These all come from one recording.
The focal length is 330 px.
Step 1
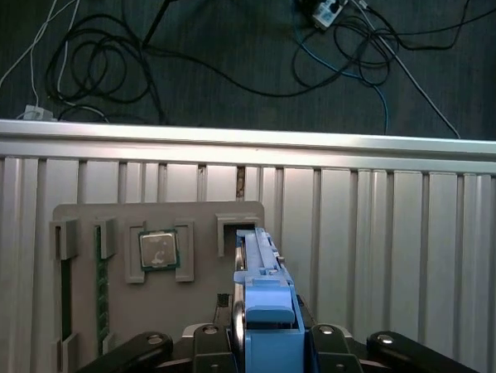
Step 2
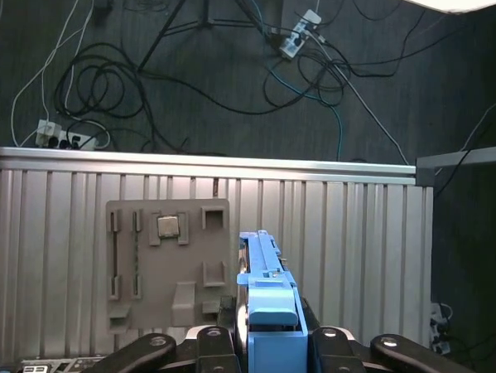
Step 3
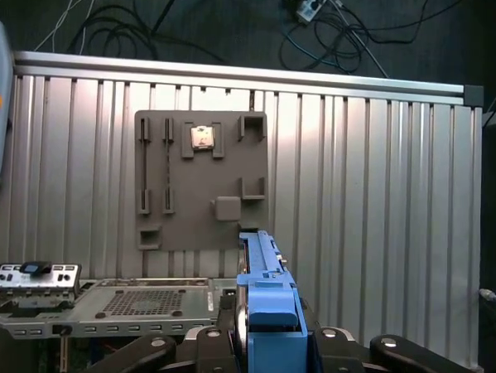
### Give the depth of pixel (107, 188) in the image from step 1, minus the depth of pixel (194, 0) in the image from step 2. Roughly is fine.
-1084 millimeters.

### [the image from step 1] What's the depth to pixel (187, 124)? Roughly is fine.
1176 millimeters.

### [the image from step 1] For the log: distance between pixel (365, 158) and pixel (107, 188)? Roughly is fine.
270 millimeters.

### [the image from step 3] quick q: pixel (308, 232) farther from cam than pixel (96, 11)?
No.

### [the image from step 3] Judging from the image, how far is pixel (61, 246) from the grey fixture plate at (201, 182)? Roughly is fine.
235 millimeters.

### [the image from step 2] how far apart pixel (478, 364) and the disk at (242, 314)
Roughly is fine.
2006 millimeters.

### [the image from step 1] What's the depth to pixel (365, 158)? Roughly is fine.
350 millimeters.

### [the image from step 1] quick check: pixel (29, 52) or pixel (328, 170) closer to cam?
Pixel (328, 170).

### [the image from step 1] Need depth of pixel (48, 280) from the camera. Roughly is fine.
320 millimeters.

